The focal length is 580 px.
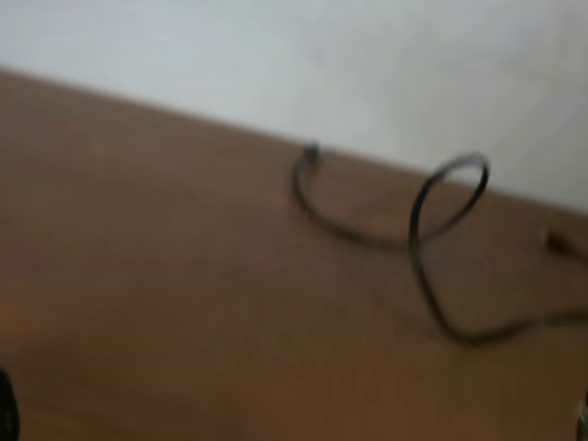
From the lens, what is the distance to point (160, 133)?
1.950 ft

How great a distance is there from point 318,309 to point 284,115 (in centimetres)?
28.9

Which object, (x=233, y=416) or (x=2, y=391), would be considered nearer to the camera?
(x=2, y=391)

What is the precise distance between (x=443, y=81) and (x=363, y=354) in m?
0.324

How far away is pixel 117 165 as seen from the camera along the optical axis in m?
0.520

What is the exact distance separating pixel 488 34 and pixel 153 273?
385mm

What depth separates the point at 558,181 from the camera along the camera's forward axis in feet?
1.997

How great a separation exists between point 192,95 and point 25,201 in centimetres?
24.5

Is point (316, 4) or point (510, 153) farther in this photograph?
point (510, 153)

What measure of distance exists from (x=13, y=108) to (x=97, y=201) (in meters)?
0.197

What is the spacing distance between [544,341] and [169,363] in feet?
0.855

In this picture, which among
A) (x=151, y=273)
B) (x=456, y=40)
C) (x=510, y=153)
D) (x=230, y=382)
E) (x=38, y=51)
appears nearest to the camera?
(x=230, y=382)

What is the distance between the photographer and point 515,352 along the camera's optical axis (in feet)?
1.311

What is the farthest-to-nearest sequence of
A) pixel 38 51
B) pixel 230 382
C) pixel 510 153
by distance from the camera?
pixel 38 51 > pixel 510 153 > pixel 230 382

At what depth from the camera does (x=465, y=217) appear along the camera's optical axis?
1.820ft

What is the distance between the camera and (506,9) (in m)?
0.536

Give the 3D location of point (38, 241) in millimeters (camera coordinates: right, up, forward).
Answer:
(-179, -14, 411)

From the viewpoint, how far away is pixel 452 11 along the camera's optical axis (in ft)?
1.790

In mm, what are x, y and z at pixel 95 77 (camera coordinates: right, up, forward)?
(-223, 161, 651)

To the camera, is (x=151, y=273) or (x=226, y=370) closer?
(x=226, y=370)

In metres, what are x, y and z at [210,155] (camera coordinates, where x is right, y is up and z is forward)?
(-0.082, 0.065, 0.571)

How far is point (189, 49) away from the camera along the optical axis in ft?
2.012

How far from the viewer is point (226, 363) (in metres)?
0.345
